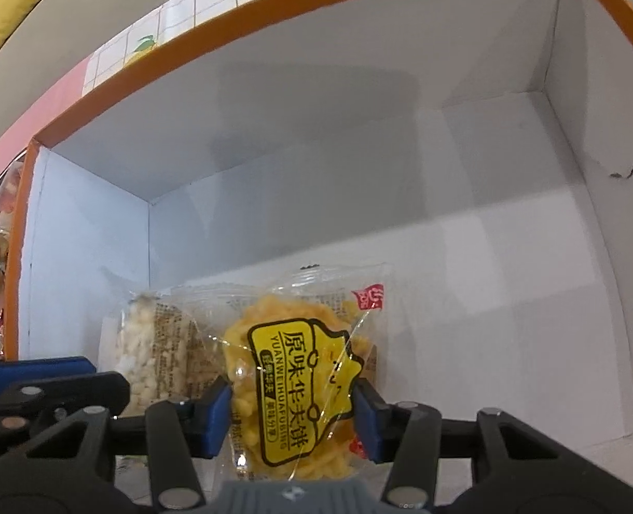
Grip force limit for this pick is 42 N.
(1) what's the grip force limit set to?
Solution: 42 N
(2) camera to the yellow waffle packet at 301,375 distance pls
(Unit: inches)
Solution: 4.9
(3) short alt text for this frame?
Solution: Gripper at snack packets in a white box
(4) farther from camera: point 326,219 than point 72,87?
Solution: no
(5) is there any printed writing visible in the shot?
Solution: yes, there is
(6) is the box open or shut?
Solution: open
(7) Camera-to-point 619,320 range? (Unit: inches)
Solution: 6.2
